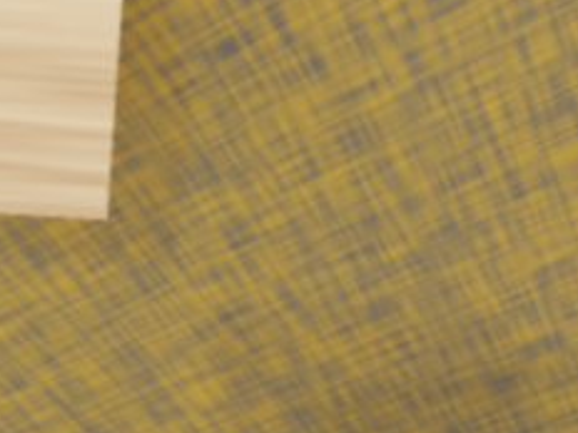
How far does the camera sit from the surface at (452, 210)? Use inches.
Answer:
approx. 6.8 inches
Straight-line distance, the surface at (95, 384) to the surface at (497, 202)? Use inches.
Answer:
approx. 3.6 inches
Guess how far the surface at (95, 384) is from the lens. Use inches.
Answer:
approx. 7.3 inches
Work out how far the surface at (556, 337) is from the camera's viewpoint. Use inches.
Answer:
approx. 7.7 inches
